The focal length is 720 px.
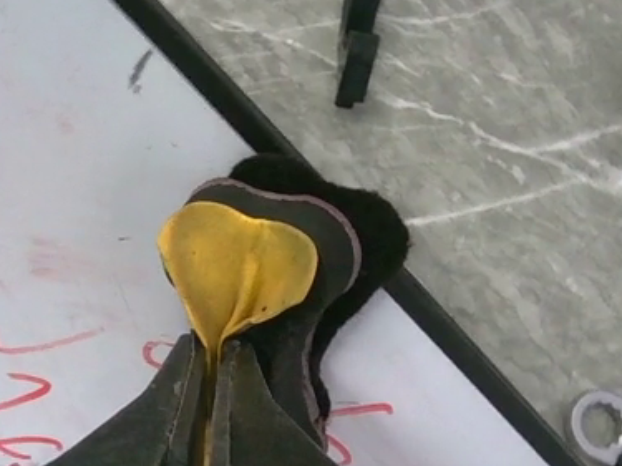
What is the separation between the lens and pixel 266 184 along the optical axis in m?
0.143

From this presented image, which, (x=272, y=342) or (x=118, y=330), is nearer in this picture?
(x=272, y=342)

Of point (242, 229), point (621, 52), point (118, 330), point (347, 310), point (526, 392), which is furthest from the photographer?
point (621, 52)

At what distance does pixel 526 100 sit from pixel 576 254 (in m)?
0.080

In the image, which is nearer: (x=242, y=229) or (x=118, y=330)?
(x=242, y=229)

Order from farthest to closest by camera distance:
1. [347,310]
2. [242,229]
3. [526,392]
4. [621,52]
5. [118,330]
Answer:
1. [621,52]
2. [526,392]
3. [118,330]
4. [347,310]
5. [242,229]

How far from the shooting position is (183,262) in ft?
0.421

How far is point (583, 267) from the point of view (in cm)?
35.6

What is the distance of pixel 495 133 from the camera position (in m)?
0.363

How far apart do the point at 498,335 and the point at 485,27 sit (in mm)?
155

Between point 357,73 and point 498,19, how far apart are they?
95 mm

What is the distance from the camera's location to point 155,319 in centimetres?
17.0

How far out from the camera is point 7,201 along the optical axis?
0.520ft

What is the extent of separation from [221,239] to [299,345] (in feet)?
0.090

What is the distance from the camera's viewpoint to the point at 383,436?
0.173m

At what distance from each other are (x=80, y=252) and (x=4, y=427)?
0.064 meters

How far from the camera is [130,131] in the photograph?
0.150 metres

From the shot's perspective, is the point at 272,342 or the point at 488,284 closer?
the point at 272,342

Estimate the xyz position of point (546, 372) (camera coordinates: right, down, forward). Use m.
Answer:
(0.108, 0.065, 0.341)

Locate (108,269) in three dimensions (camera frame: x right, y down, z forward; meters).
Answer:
(-0.048, 0.009, 0.165)

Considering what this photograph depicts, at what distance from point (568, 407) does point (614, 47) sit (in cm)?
18.4

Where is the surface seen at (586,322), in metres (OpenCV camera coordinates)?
(0.128, 0.043, 0.350)

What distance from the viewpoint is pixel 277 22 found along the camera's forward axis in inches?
14.04
